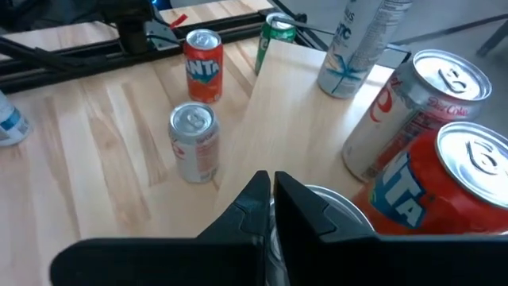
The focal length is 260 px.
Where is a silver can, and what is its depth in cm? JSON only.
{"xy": [194, 143], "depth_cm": 30.9}
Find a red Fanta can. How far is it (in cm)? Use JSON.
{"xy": [420, 187], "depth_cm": 14.3}
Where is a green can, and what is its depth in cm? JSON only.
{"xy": [273, 29], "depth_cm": 45.8}
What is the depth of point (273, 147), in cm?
27.6
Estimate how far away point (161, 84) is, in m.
0.510
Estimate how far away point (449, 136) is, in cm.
14.7
